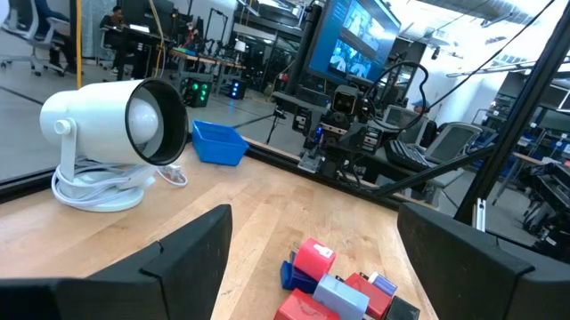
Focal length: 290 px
1. From the gripper, is the light blue plug block located at (335, 294) toward the left or right edge of the image?
Right
2. In the picture, do the jaws of the gripper sit to the left or to the right of the red cube located at (315, 257)?
Left
